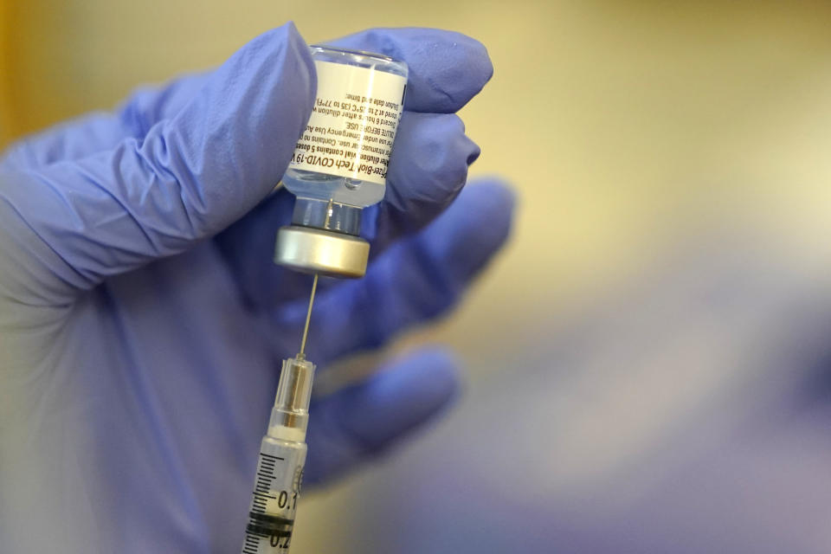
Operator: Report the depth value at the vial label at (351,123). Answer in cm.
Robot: Approximately 17.5cm
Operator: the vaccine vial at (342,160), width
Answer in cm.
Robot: Approximately 1.4cm
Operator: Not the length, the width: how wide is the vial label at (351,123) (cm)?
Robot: Approximately 1.7cm
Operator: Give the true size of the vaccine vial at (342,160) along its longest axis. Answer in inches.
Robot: Approximately 1.4in
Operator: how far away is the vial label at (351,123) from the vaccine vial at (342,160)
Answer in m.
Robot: Approximately 0.006m
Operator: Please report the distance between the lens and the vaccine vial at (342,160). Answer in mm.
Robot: Approximately 175mm
